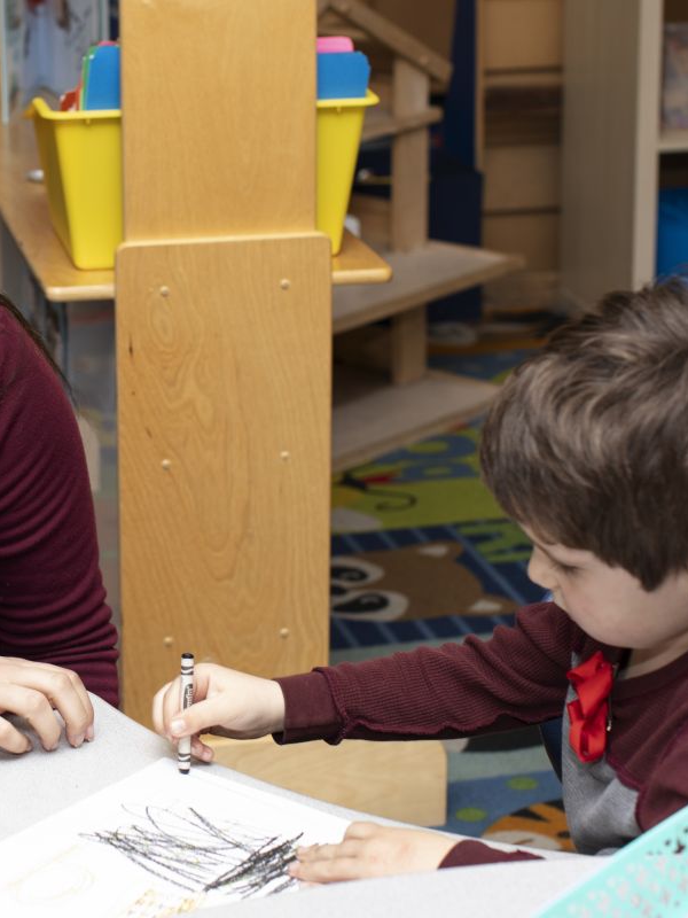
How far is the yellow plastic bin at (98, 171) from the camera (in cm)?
186.8
